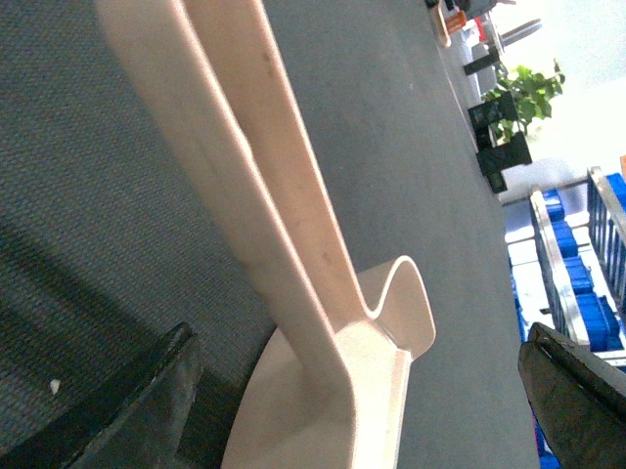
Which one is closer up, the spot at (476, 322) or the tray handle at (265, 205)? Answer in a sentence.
Comparing how far the spot at (476, 322) and the tray handle at (265, 205) are from the camera, the nearer is the tray handle at (265, 205).
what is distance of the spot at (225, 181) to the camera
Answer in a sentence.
The spot at (225, 181) appears at a camera distance of 74 mm.
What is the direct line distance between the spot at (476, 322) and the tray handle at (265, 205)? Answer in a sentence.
The straight-line distance between the spot at (476, 322) and the tray handle at (265, 205) is 618 mm.
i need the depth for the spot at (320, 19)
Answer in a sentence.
The camera sees the spot at (320, 19) at a depth of 383 mm.
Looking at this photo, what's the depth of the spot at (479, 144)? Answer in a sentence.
Looking through the camera, the spot at (479, 144) is about 1223 mm away.
